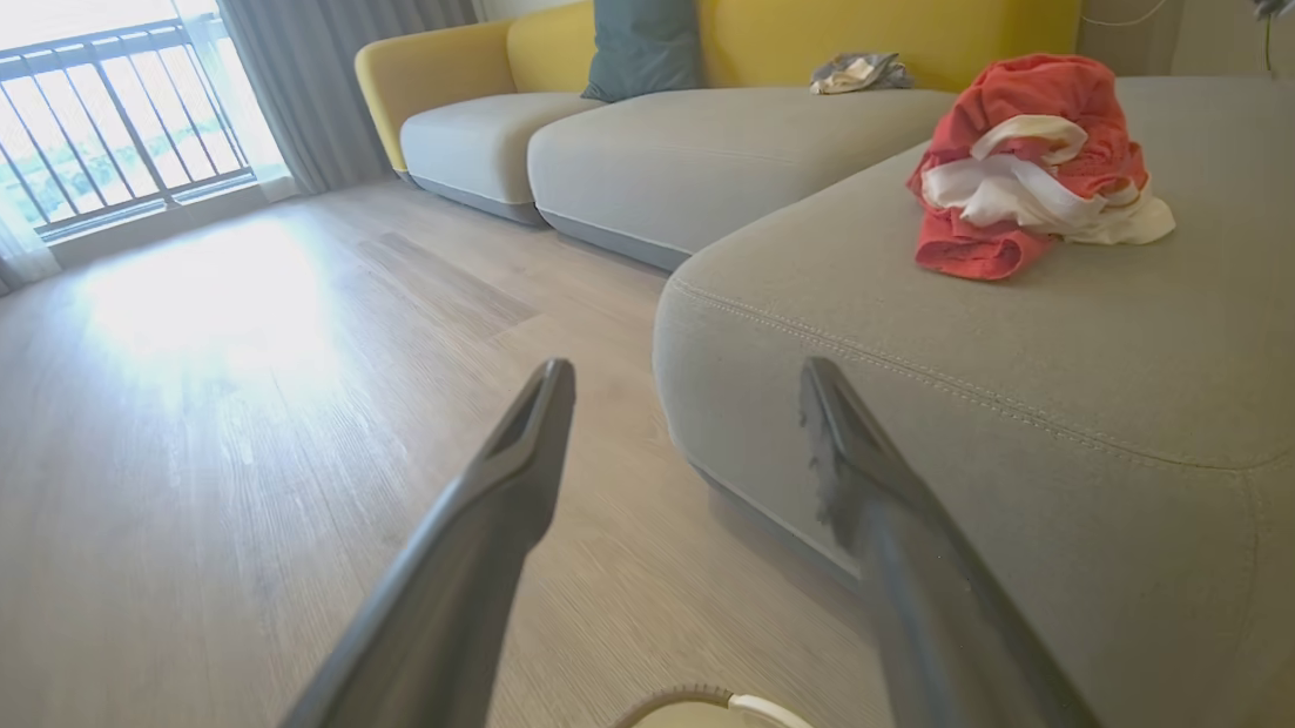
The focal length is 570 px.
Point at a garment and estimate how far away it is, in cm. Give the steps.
Location: (1029, 175)
Edges: (1002, 63), (1047, 247)
Span in pixels = sqrt((1047 - 1002)^2 + (247 - 63)^2) = 189 px
True span: about 15.0 cm
Depth = focal length * true span / span in pixels = 570 * 15.0 / 189 = 45.2 cm
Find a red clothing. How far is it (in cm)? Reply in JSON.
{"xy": [1039, 85], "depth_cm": 43.2}
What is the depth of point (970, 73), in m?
1.156
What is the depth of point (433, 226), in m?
2.086
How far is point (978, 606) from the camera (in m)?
0.061
